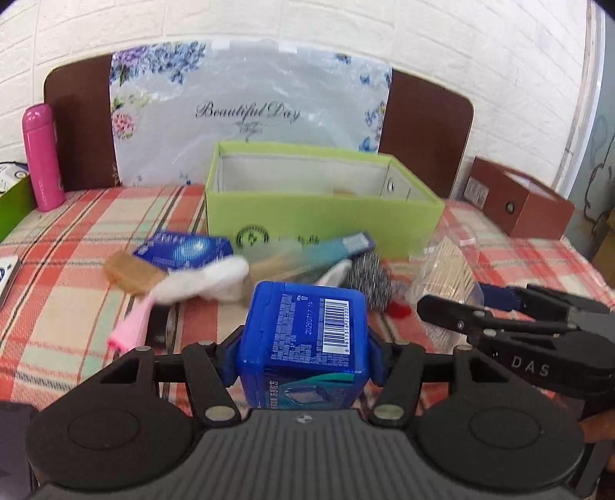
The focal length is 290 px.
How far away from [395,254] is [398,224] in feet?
0.158

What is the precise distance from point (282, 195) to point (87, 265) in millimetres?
245

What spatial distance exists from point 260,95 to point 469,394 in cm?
46.7

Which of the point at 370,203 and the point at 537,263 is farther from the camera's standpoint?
the point at 537,263

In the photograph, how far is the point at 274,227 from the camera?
0.959 ft

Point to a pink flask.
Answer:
[40,157]

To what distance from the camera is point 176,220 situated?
361 millimetres

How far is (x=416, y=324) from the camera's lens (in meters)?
0.277

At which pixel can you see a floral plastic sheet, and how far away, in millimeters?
(250,111), 414 millimeters

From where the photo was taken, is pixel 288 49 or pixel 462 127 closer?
pixel 288 49

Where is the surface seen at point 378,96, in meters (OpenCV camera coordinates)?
(0.131, -0.287, 0.429)

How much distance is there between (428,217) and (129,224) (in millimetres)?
393

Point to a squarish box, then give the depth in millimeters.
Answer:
[304, 346], 108 millimeters

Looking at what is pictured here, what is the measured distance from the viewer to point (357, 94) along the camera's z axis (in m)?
0.423

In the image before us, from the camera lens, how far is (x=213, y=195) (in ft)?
0.832

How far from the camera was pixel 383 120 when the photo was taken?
45.7cm

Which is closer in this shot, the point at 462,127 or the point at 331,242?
the point at 331,242

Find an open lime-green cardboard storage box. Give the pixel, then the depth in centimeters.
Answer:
(323, 215), 29.2 centimeters

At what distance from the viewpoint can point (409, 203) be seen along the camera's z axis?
0.301m

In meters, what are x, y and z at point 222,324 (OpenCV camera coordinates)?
(-0.073, 0.057, 0.247)

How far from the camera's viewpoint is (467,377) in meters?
0.069
